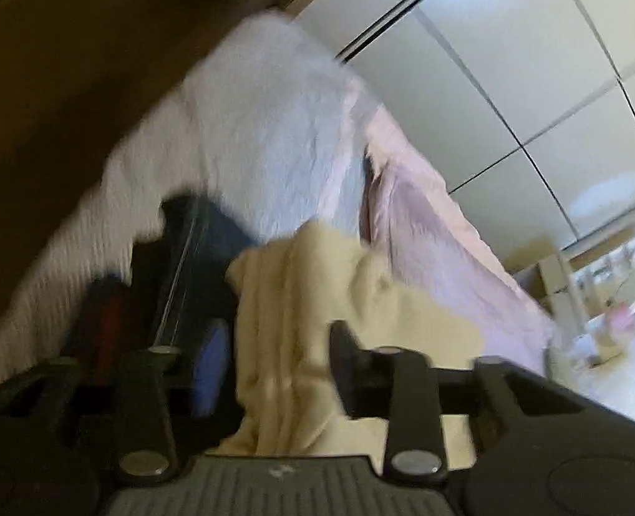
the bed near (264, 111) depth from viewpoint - 65 centimeters
